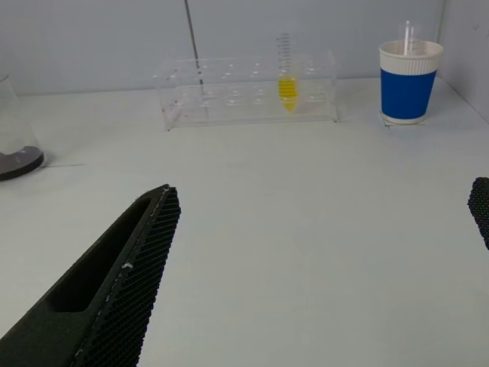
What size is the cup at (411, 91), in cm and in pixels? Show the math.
Actual size ~ 10.4 cm
Edge pixels: (411, 43), (411, 123)
Size in the image = 123 - 43 = 80 px
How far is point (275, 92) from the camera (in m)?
0.532
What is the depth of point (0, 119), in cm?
41.5
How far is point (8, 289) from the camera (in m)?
0.305
